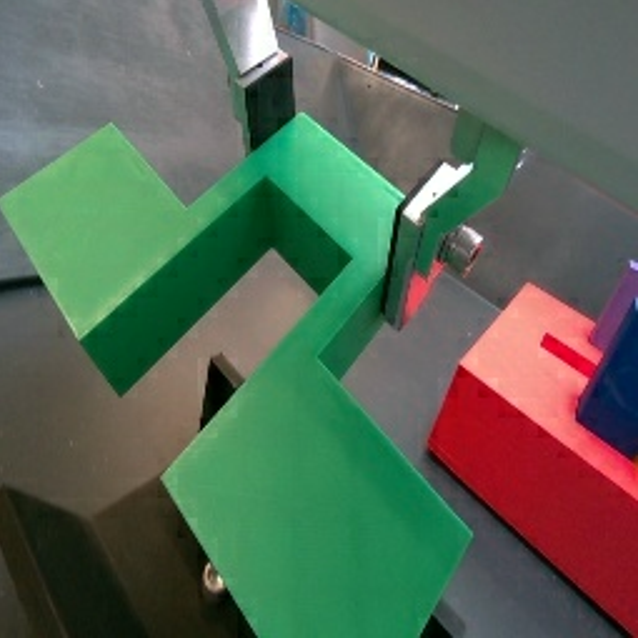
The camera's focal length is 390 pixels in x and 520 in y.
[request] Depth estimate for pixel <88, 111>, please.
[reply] 286 mm
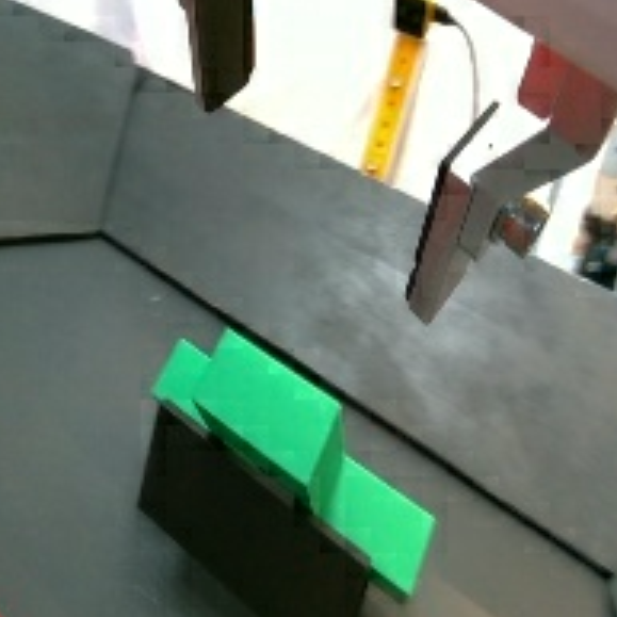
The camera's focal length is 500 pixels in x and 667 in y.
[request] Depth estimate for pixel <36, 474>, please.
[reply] 258 mm
